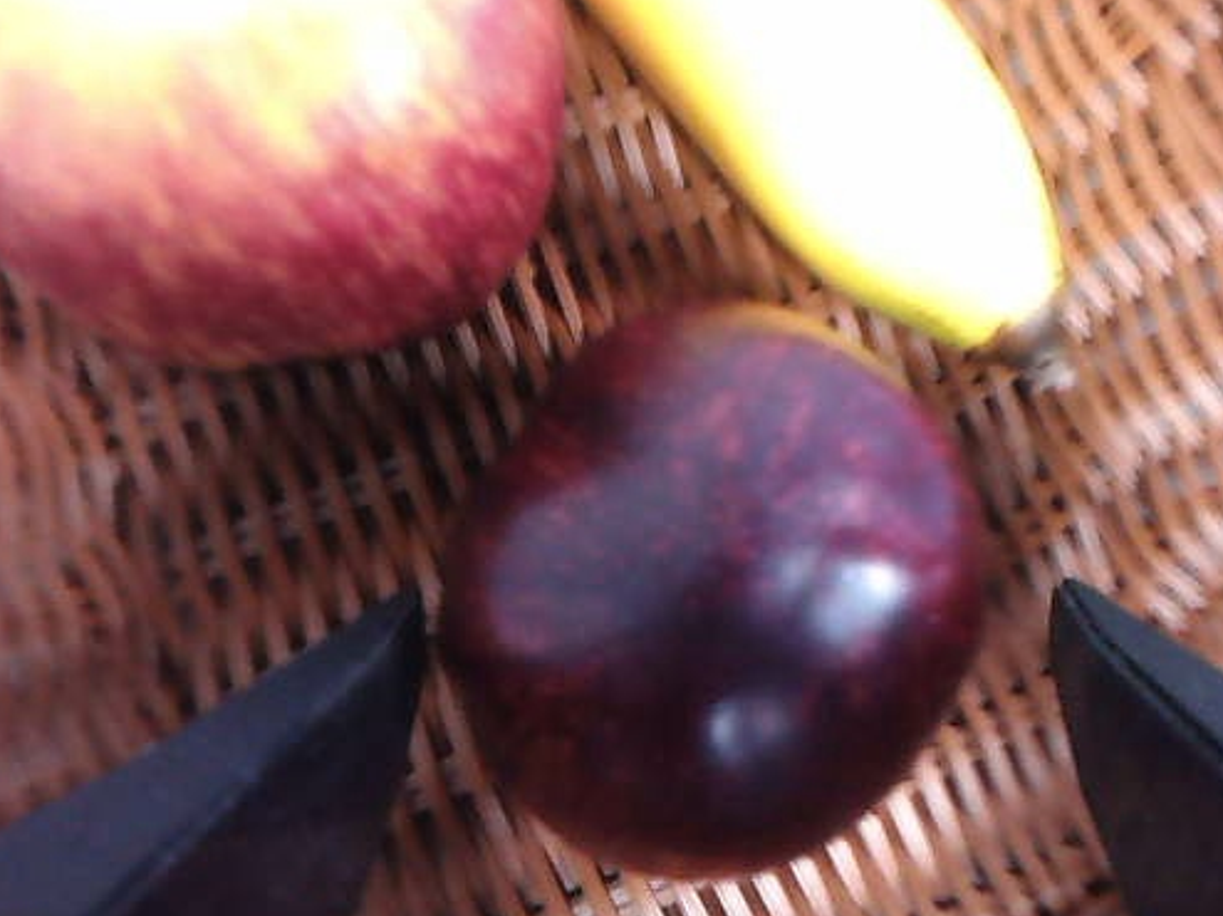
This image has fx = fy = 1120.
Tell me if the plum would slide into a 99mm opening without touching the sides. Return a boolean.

True

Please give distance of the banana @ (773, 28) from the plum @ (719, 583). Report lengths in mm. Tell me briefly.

approx 75mm

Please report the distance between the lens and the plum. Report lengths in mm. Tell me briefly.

Estimated at 101mm.

